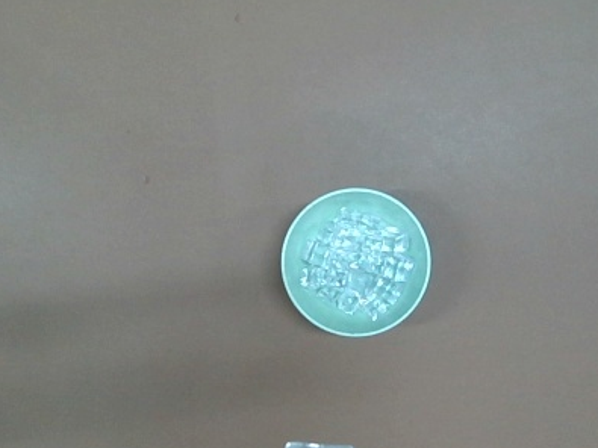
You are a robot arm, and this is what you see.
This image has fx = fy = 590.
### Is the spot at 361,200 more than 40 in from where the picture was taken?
No.

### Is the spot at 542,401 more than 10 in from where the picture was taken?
Yes.

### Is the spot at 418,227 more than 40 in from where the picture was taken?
No.

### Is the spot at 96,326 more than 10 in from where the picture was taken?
Yes.

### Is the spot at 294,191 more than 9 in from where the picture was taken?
Yes.

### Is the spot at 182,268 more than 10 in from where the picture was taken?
Yes.

